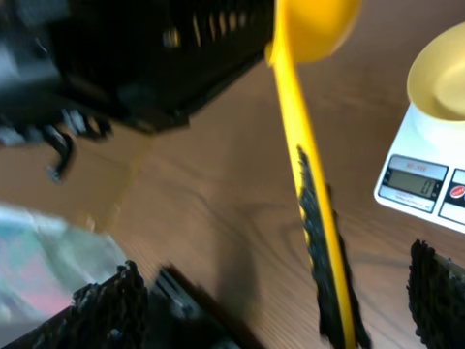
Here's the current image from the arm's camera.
Pushing it toward the image centre, which direction does the yellow scoop @ column 313, row 27 go: left or right? Answer: left
Someone facing the camera is told to glance toward the white scale @ column 464, row 177. With 12 o'clock straight ahead, should they glance nearer 9 o'clock or 3 o'clock? Answer: 9 o'clock
